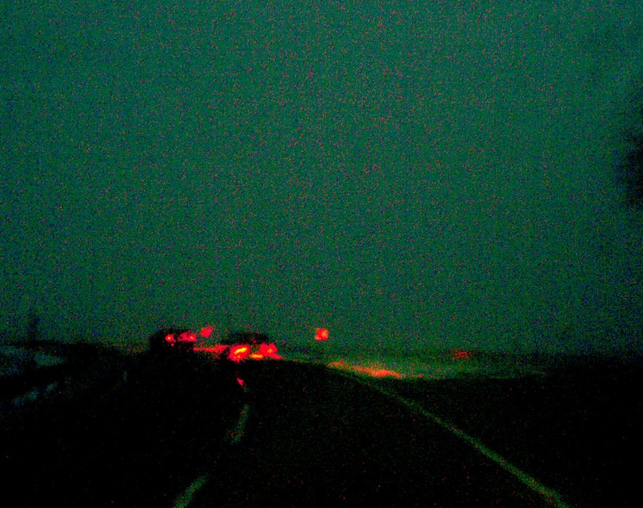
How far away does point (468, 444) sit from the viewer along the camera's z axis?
713 cm

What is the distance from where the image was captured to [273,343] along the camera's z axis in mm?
21908

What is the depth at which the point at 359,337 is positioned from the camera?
2490 centimetres

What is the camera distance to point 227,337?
1394 inches

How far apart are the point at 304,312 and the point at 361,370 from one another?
6.39 m

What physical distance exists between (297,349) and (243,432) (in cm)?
1624

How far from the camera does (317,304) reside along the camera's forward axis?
25221 millimetres

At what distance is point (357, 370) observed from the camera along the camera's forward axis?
19.8m

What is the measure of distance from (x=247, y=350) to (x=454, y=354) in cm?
808

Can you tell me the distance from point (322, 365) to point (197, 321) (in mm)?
19455

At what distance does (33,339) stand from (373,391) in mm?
7511

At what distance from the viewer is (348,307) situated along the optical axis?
25.1 metres

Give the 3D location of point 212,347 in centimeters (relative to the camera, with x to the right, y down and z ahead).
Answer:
(-758, 649, 3978)

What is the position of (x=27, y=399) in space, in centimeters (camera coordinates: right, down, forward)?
(-599, 296, 1186)

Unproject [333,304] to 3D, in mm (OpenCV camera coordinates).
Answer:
(582, 2243, 25237)

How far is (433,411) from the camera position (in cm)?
990

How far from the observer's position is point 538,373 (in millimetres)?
21042
